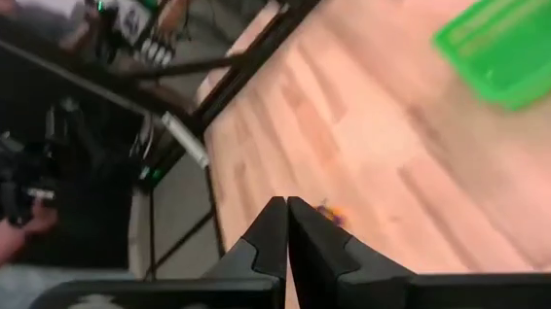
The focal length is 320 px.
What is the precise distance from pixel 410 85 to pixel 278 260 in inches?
16.32

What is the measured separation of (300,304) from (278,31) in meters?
0.656

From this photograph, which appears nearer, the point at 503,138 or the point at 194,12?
the point at 503,138

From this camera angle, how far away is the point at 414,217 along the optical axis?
0.356m

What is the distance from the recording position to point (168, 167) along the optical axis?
0.857 m

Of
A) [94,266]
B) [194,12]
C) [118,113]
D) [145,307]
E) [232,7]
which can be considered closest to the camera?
[145,307]

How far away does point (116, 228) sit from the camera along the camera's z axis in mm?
2680

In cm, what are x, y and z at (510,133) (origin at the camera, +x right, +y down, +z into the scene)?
(23.2, -2.1, 32.1)

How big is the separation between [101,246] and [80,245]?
0.161 metres

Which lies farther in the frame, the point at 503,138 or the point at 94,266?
the point at 94,266

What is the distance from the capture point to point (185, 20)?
1605mm

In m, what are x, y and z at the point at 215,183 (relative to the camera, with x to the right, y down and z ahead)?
(-0.127, 0.061, 0.664)

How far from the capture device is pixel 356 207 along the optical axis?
41.0 centimetres

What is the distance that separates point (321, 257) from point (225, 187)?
58.0 centimetres

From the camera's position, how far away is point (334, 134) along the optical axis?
483 mm

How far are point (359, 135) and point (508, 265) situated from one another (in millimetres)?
226

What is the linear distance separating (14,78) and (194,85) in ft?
8.154

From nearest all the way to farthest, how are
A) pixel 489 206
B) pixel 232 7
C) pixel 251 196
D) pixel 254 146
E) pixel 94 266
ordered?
pixel 489 206 < pixel 251 196 < pixel 254 146 < pixel 94 266 < pixel 232 7

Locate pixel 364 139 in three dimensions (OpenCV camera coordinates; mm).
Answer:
(122, -21, 442)

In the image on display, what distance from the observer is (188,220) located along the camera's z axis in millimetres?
2261

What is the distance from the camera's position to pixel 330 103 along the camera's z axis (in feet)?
1.689

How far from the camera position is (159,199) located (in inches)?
108.09

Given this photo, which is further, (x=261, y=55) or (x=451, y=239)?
(x=261, y=55)
